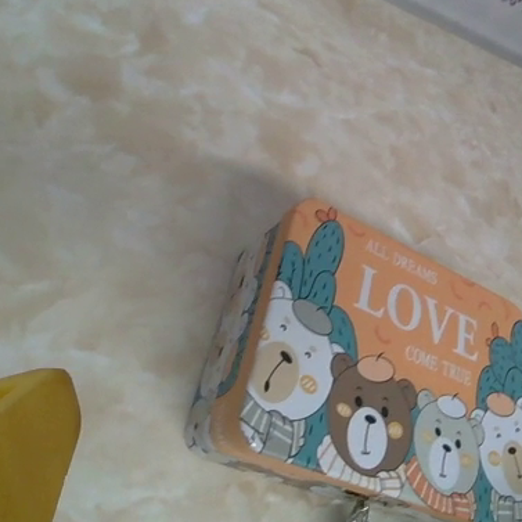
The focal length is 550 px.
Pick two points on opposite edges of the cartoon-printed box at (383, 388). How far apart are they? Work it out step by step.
True span ~ 13.1 cm
Edge pixels: (352, 492), (423, 256)
Span in the image = sqrt((423 - 352)**2 + (492 - 256)**2) = 246 px
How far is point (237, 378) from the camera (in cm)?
24.3
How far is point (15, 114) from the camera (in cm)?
29.9
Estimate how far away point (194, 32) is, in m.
0.393
